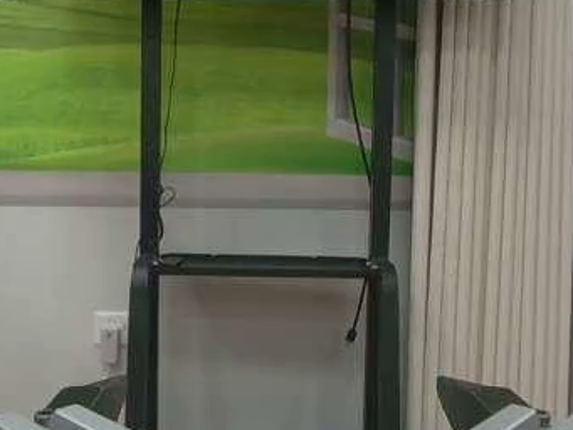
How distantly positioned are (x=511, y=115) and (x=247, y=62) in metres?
0.62

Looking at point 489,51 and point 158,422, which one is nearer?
point 489,51

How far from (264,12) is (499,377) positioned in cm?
101.5

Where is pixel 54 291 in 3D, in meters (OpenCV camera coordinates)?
(-0.570, 0.189, 1.581)

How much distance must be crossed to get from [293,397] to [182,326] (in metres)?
0.33

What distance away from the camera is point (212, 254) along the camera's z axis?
1612mm

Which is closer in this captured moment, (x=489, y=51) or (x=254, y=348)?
(x=489, y=51)

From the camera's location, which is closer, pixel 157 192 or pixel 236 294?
pixel 157 192

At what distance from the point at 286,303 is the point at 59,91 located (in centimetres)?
75.1

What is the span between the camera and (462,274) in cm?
151.4

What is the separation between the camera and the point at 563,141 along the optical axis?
1.52m

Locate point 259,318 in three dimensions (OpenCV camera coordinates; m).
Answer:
(-0.069, 0.258, 1.632)

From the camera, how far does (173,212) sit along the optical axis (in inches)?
62.91

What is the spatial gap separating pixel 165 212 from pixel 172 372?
0.40 m

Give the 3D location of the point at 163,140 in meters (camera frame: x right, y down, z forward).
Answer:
(-0.298, -0.179, 1.584)

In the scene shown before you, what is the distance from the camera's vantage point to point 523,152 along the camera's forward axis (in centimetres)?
150.9

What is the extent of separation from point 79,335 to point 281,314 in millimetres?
501

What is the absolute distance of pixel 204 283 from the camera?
5.285 ft

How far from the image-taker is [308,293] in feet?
5.38

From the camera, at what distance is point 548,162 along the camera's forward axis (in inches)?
59.64

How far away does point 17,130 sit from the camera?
155.1 cm
